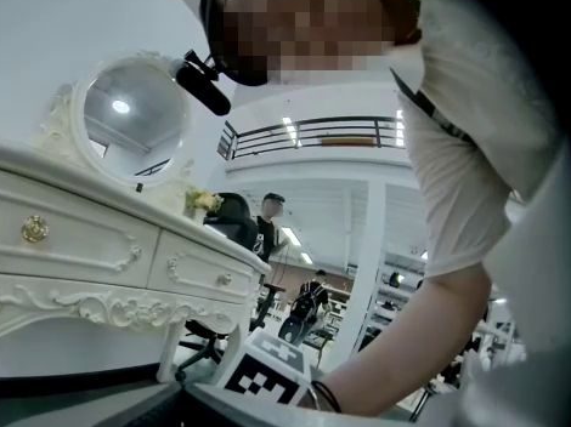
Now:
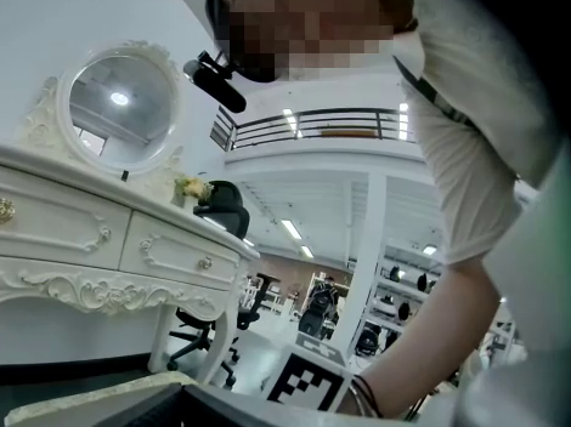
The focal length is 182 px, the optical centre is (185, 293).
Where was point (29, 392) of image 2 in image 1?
[39, 404]
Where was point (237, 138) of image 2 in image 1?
[238, 147]
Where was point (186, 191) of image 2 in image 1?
[197, 203]
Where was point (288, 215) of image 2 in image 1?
[288, 222]
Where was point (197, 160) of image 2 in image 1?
[205, 172]
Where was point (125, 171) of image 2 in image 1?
[139, 184]
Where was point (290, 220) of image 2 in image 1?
[290, 227]
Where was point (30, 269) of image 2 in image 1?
[61, 290]
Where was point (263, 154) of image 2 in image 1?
[263, 163]
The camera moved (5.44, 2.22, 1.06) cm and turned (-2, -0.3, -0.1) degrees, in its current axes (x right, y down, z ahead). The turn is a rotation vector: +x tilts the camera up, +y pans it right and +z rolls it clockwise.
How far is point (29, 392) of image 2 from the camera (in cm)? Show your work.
Match in image 1: (39, 404)
Lens distortion: too large to triangulate
Depth ≈ 56.4 cm
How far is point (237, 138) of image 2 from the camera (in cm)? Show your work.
Match in image 1: (238, 147)
Lens distortion: too large to triangulate
Depth ≈ 291.7 cm
